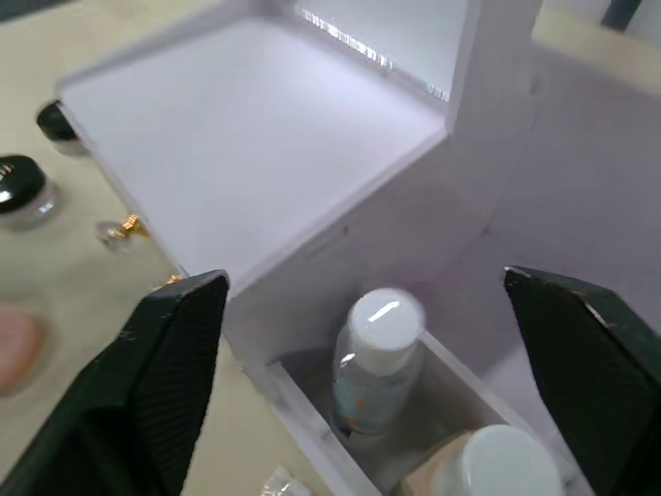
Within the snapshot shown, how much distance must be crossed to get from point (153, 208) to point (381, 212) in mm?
87

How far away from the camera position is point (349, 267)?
166 millimetres

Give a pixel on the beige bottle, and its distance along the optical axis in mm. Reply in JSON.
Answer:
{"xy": [486, 465], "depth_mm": 106}

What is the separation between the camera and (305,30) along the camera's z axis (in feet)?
0.720

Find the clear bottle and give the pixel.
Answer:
(373, 363)

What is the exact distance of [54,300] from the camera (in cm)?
26.5

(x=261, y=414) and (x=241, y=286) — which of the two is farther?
(x=261, y=414)

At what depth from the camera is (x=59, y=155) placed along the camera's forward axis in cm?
34.9

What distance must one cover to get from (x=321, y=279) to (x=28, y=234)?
0.265m

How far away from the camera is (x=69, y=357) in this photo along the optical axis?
0.796 ft

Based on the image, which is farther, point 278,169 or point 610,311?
point 278,169

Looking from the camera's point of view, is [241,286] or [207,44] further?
[207,44]

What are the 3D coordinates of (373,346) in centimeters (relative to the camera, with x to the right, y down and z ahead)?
(1.3, 3.3, 13.2)

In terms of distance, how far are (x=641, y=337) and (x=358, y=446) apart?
0.166 m

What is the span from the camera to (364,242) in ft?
0.528

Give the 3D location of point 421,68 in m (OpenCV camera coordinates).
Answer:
(0.039, -0.078, 0.178)

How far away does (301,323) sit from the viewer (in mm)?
170

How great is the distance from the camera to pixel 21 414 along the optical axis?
0.224 meters

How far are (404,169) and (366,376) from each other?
0.254 ft
